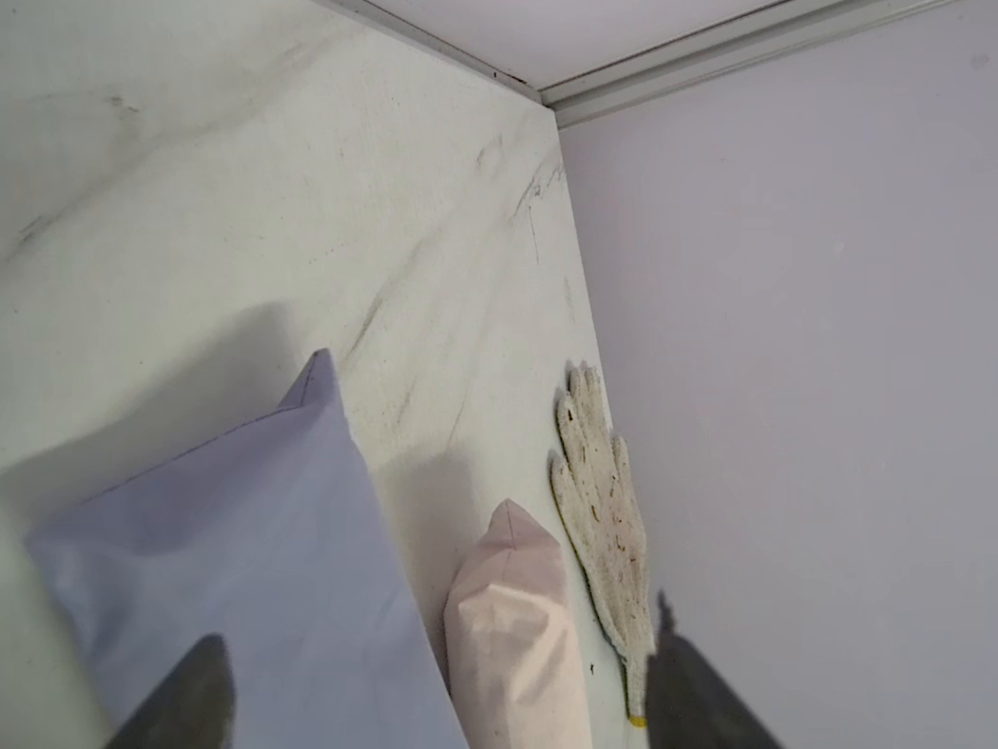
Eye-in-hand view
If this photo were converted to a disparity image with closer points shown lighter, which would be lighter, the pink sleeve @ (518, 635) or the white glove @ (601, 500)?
The pink sleeve.
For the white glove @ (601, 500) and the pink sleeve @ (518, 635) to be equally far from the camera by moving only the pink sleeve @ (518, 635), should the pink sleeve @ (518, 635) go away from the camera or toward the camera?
Away from the camera.
